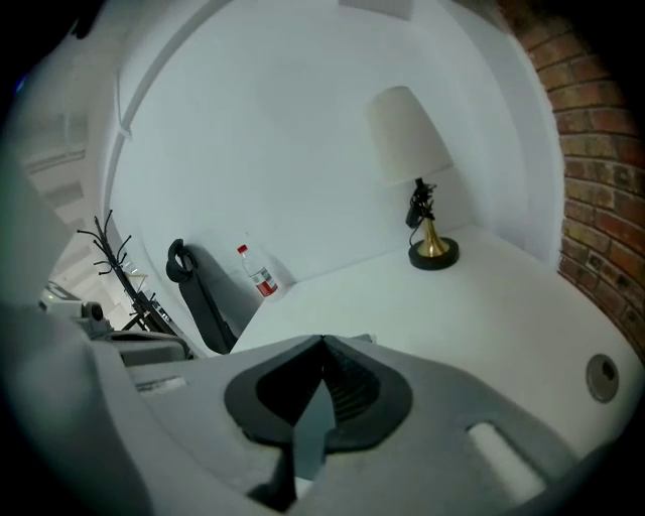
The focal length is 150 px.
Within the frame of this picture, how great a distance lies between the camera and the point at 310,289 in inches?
20.15

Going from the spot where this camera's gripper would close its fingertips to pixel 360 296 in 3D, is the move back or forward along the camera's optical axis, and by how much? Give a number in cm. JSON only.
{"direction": "forward", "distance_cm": 26.3}

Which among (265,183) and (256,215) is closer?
(265,183)

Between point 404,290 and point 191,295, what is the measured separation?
870 mm

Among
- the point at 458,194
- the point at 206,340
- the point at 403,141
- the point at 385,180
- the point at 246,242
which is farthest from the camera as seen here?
the point at 206,340

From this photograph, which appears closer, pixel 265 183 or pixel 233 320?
pixel 265 183

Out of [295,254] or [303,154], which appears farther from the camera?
[295,254]

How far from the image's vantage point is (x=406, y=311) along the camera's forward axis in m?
0.266

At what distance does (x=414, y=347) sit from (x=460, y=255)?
0.895 feet

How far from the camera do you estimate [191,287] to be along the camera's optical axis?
1.805 feet

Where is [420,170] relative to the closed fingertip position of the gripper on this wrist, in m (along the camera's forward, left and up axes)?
(0.117, -0.182, 0.208)

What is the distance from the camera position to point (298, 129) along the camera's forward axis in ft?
1.209

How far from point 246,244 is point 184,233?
411mm

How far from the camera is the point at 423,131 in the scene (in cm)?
19.3

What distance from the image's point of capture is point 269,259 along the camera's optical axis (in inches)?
22.99

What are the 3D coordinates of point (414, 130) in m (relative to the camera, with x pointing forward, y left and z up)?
(0.197, -0.161, 0.223)

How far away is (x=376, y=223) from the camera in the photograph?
0.455m

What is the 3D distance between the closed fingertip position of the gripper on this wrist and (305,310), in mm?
330

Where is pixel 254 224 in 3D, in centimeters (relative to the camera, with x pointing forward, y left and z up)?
(53.1, 25.6, 12.4)

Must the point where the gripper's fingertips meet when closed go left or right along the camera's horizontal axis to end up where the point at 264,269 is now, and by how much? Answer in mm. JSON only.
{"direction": "left", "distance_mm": 199}

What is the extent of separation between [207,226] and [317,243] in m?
0.511

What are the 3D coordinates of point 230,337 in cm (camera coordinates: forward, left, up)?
(55.8, 40.5, -34.8)

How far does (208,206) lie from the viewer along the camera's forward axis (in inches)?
20.89

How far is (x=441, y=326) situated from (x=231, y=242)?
725 mm

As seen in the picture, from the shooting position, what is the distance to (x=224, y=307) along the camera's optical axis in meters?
0.797

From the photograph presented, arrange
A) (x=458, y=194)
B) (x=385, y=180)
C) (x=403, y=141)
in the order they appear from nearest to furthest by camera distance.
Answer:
(x=403, y=141) → (x=385, y=180) → (x=458, y=194)

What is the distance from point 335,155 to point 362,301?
16.03 inches
